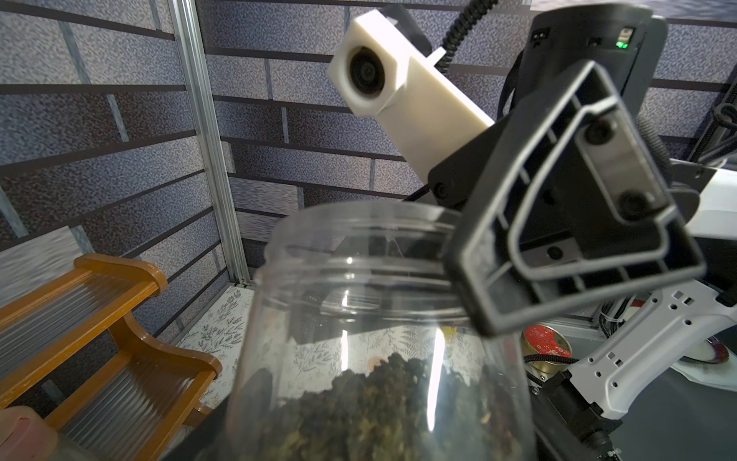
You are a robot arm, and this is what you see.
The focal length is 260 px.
If I'm looking through this camera, how far away is point x=151, y=77, in centimetres?
Answer:
48.4 centimeters.
Estimate the camera's range to point x=157, y=365. (Unit: centimetres)
Answer:
36.1 centimeters.
how far away is point x=140, y=93 from point x=157, y=365
(Unit: centimetres)
Answer:
44.0 centimeters.
Checking: how far is point x=137, y=224 from point x=370, y=144, in centimetres?
Answer:
48.3 centimeters.
